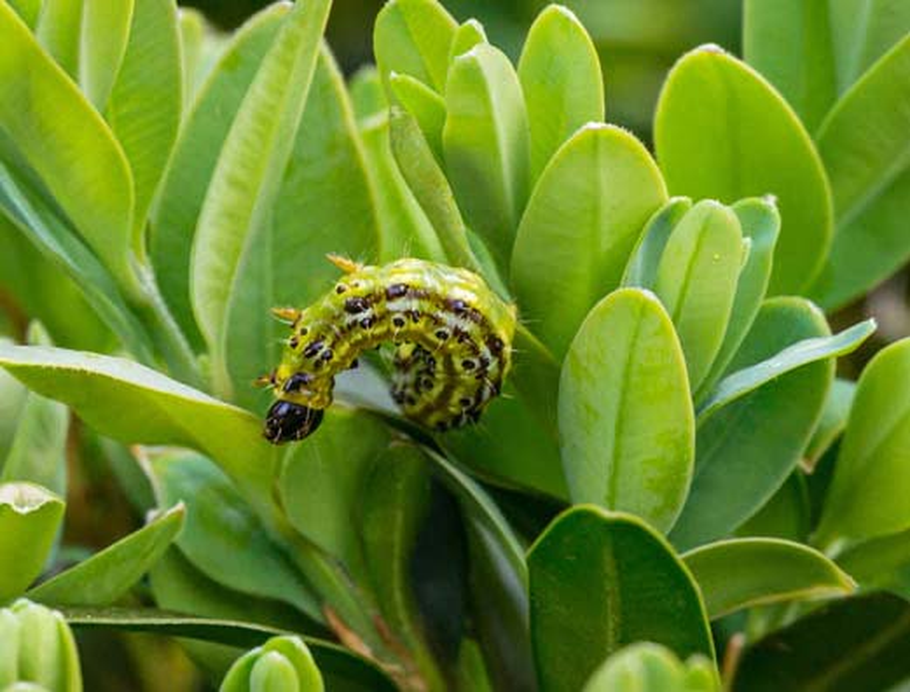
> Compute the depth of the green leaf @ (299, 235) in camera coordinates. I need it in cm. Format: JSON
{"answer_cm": 17.9}
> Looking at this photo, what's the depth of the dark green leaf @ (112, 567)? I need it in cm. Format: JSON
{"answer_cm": 16.2}
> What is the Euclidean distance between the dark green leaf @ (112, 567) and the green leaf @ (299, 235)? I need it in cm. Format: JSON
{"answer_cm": 3.1}
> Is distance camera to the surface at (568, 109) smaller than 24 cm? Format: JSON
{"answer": true}
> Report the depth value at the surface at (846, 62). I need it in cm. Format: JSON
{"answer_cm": 18.6}
